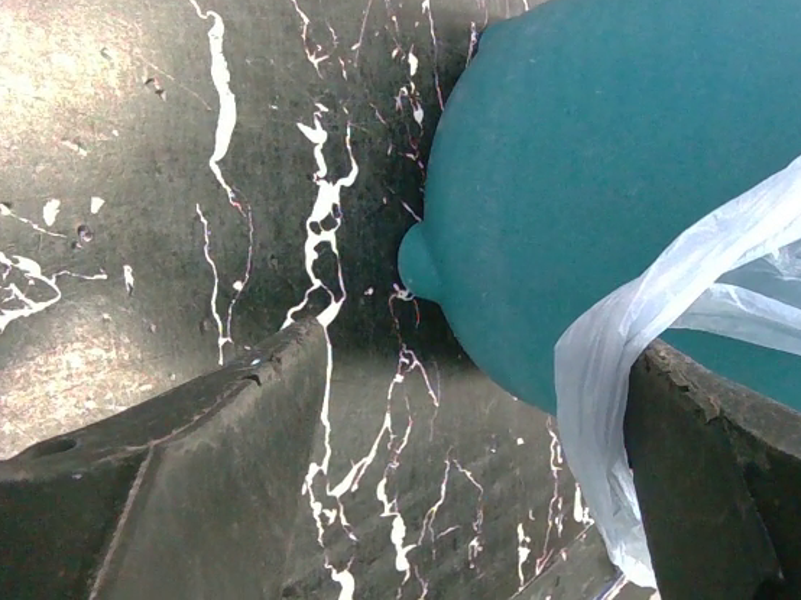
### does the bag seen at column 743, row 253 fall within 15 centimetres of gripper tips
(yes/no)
Yes.

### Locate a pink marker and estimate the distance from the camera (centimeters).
I can't answer that: there isn't a pink marker in the photo.

